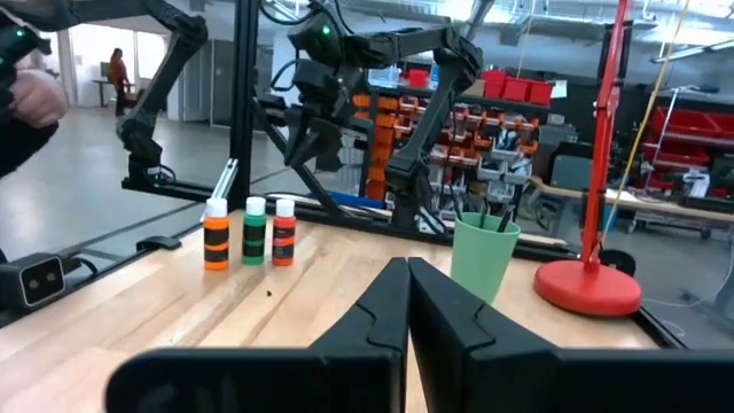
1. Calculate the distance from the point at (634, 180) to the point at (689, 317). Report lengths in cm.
100.5 centimeters
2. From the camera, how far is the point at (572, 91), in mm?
The depth is 3807 millimeters.
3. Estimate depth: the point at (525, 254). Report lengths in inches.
Approximately 29.3 inches.
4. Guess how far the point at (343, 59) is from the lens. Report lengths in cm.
Roughly 55.9 centimeters from the viewpoint.
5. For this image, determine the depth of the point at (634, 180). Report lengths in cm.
The camera is 279.8 centimeters from the point at (634, 180).
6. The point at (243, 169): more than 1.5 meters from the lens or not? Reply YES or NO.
NO.
